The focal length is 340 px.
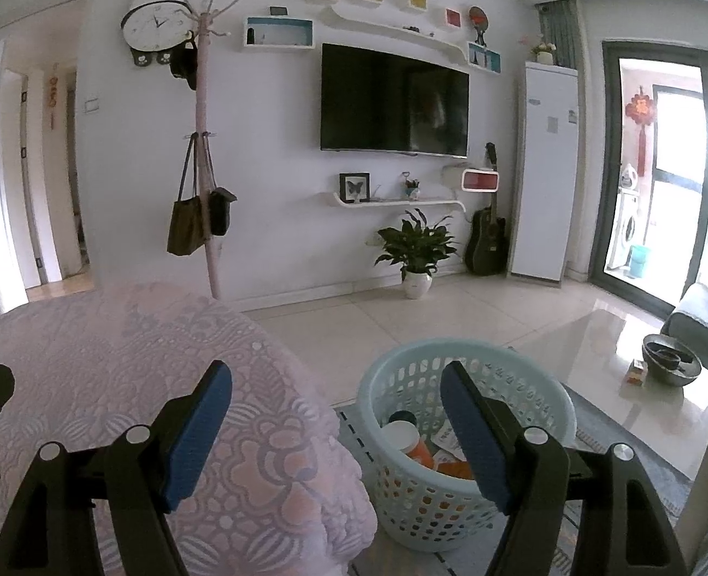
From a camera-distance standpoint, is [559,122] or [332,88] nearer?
[332,88]

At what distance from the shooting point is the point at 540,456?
0.063 metres

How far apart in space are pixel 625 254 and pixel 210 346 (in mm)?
3677

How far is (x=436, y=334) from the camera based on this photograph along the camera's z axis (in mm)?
1720

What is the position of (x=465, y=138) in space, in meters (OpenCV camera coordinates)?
(0.787, -1.037, 2.096)

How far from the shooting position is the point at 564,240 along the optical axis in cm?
225.8

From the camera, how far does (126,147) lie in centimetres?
129.2

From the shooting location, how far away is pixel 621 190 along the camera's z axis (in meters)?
2.209

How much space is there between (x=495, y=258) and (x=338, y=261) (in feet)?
4.313

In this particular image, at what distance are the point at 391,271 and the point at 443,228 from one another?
456 millimetres

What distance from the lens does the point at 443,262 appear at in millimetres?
2423

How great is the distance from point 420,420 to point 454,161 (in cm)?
210.2

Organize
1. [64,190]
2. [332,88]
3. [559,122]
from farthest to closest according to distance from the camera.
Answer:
[64,190] → [559,122] → [332,88]

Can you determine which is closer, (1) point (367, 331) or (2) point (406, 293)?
(1) point (367, 331)

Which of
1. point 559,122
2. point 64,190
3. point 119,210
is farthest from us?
point 64,190

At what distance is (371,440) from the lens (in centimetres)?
30.4

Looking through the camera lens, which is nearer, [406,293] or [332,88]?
[332,88]

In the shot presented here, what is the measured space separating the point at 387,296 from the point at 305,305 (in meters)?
0.523

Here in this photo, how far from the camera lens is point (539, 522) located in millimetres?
46

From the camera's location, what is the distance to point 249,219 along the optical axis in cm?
172.2

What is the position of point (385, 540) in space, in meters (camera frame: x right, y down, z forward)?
(0.051, 0.370, 0.393)

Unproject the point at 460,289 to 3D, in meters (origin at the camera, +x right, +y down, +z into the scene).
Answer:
(0.736, 0.008, 2.257)

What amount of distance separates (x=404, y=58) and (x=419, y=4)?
0.479 m
